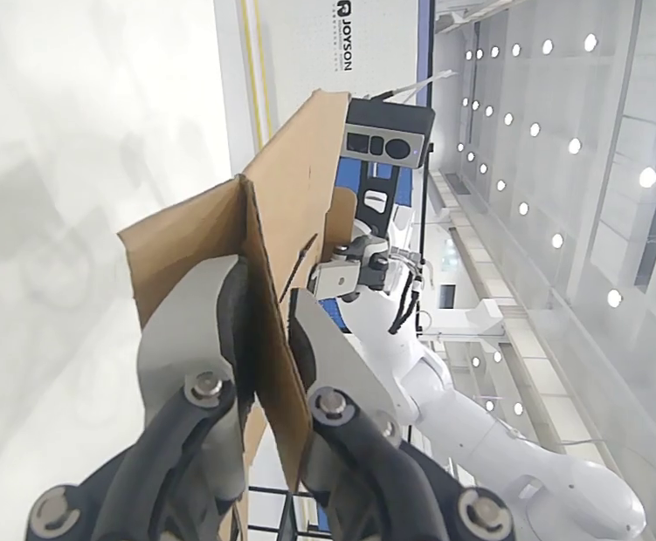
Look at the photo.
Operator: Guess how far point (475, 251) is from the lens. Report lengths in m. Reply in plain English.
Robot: The z-distance from the camera to point (475, 251) is 6.76 m.
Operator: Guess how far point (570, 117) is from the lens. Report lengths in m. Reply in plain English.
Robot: The z-distance from the camera to point (570, 117) is 5.55 m.
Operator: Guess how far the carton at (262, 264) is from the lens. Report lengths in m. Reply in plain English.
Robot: The z-distance from the camera to the carton at (262, 264) is 0.12 m.
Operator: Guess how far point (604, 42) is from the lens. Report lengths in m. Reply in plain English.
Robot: The z-distance from the camera to point (604, 42) is 4.97 m.
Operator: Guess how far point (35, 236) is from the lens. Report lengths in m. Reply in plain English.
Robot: The z-distance from the camera to point (35, 236) is 0.25 m.
